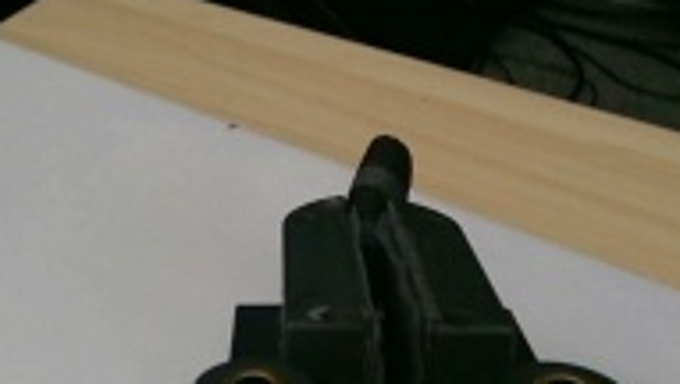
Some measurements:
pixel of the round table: No round table in view.
